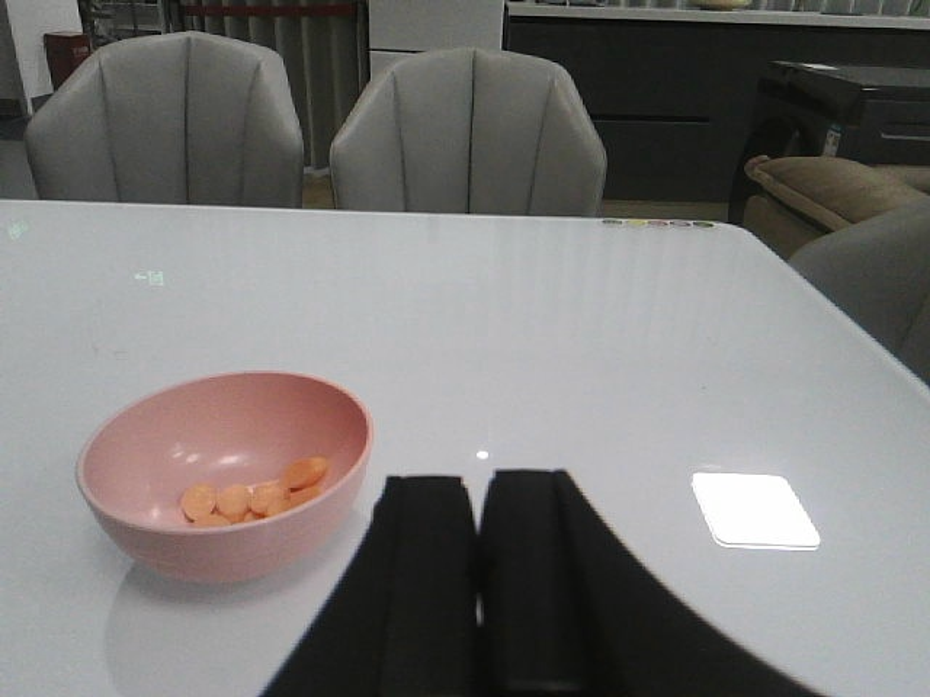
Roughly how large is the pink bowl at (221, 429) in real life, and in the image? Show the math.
Actual size ≈ 12.4 cm
Edge pixels: (77, 477), (362, 477)
Size in the image = 362 − 77 = 285 px
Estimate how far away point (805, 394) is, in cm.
53.0
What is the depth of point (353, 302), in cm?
64.9
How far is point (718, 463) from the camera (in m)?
0.446
